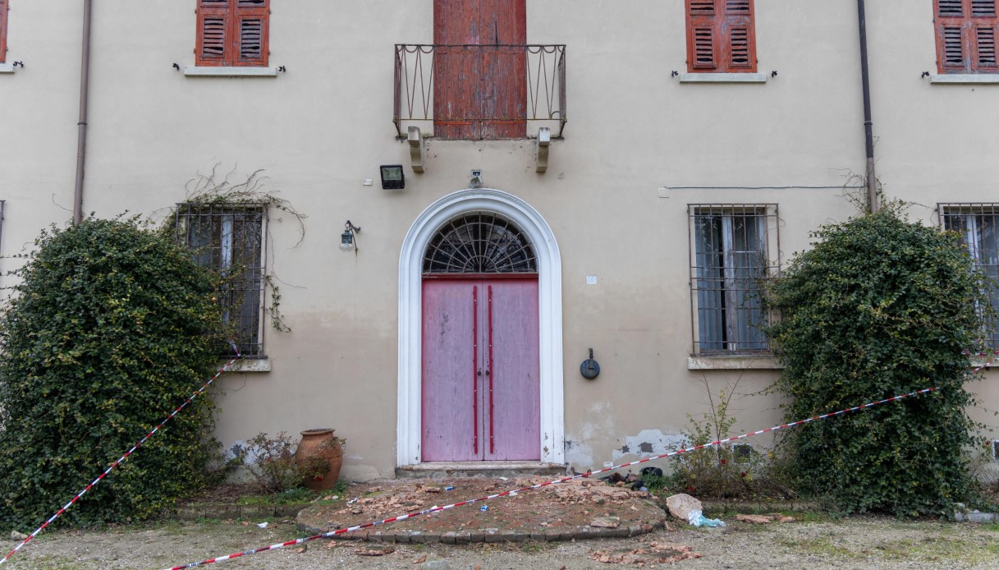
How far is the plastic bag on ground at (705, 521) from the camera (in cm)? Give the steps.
Endpoints: (687, 521), (724, 522)
Actual size ≈ 33.0 cm
Size in the image = √((724 − 687)² + (522 − 521)²) = 37 px
Focal length ≈ 700 px
Distance from the camera = focal length × actual size ÷ size in the image = 700 × 33.0 ÷ 37 = 624.3 cm
